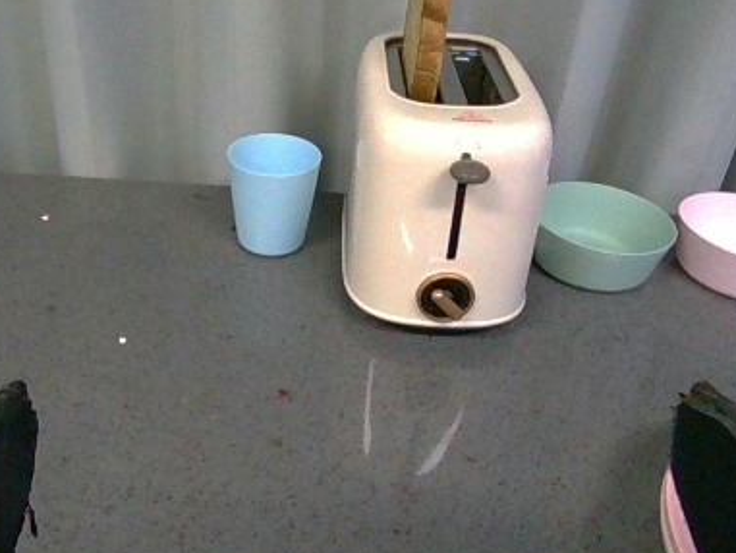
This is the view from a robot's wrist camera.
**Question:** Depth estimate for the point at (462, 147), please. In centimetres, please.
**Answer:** roughly 50.0 cm

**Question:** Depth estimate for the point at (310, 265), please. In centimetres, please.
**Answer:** roughly 64.4 cm

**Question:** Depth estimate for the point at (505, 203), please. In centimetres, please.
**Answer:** roughly 52.5 cm

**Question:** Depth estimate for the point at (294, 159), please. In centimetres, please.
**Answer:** roughly 66.1 cm

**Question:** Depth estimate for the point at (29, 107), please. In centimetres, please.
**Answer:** roughly 71.7 cm

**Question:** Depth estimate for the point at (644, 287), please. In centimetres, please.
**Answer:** roughly 66.8 cm

